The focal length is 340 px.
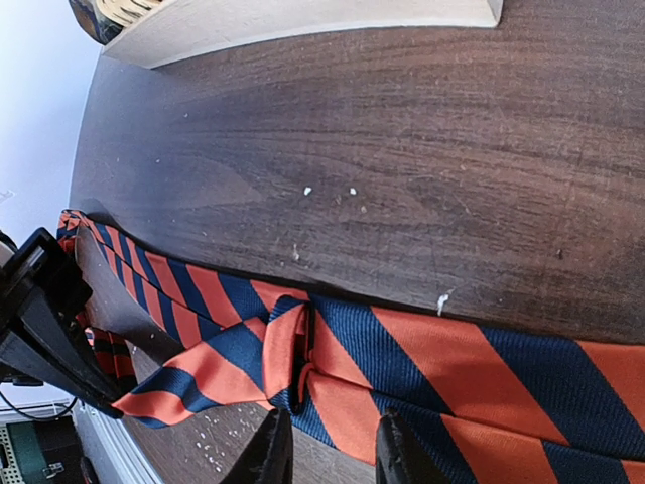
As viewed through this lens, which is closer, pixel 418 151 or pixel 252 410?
pixel 418 151

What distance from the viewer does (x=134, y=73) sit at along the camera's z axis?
30.7 centimetres

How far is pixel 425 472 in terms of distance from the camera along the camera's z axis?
0.187ft

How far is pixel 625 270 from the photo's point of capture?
64mm

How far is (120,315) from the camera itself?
0.930 feet

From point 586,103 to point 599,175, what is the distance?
2.1cm

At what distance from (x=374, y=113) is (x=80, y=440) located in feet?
3.105

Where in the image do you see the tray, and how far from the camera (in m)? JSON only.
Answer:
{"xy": [303, 25], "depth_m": 0.129}

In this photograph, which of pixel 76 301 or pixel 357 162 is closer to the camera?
pixel 357 162

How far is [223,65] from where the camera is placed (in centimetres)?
18.1

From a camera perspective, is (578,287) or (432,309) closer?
(578,287)

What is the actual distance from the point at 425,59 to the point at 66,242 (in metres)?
0.606

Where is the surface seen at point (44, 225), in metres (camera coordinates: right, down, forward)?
(-0.574, -0.029, 0.529)

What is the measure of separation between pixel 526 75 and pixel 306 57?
9.3cm

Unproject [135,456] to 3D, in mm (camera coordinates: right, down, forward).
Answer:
(-213, 240, 285)

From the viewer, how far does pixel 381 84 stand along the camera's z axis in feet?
0.369

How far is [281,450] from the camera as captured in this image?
0.244ft

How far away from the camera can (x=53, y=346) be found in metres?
0.132
